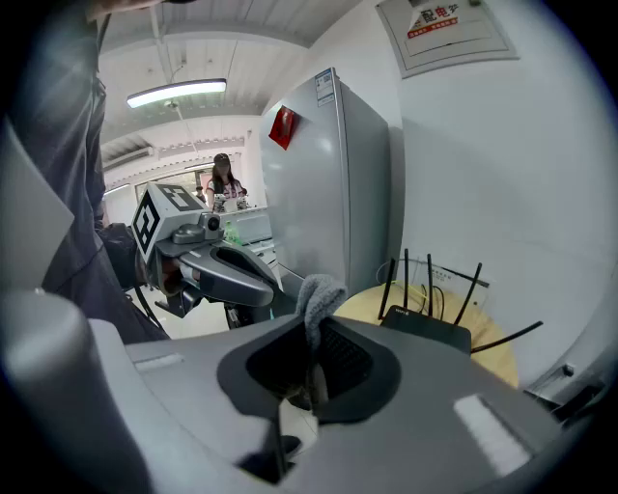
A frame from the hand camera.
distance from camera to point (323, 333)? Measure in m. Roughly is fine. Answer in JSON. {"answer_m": 0.09}
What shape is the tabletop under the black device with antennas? The tabletop looks round.
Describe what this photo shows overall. This is a wide, fisheye view of an indoor room with white walls, seen from just behind a grey gripper holding something grey and fuzzy. A tall grey fridge stands near the middle, with a black router on a round table to its right. On the left are a person's dark clothing and another gripper-like device with a black-and-white marker cube, and a person in a dark cap is in the background.
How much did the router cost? Can't tell from the photo.
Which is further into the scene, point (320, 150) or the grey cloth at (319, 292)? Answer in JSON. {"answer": "point (320, 150)"}
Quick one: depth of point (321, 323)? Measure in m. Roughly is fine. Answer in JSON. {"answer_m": 0.10}
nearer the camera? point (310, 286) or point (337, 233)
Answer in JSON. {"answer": "point (310, 286)"}
